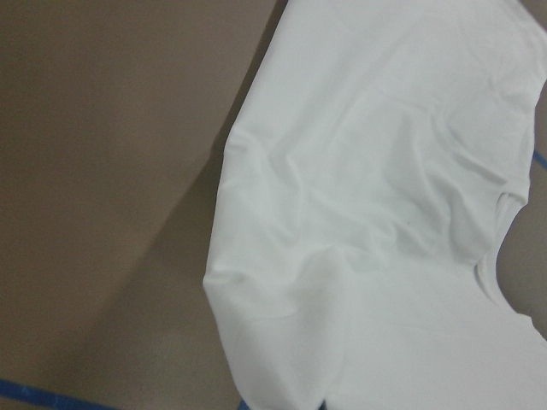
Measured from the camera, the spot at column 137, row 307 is 0.291 meters away.
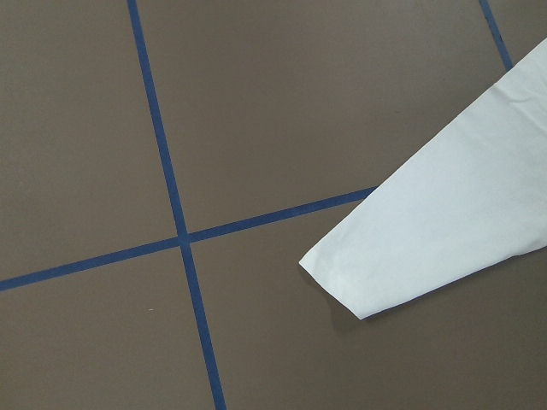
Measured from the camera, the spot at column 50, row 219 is 0.409 meters away.
